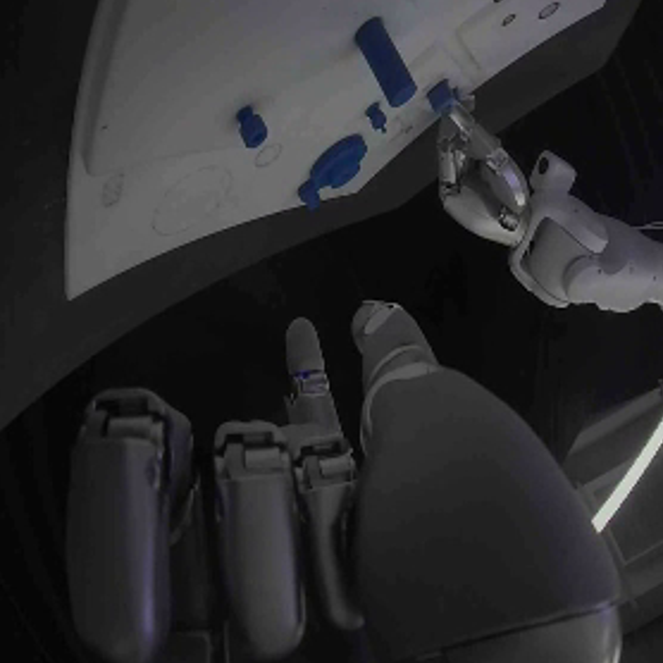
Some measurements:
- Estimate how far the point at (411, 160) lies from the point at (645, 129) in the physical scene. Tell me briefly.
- About 1195 mm, straight-line.
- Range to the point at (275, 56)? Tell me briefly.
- Depth: 130 mm.
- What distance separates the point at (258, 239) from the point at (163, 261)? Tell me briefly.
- Around 142 mm, point to point.
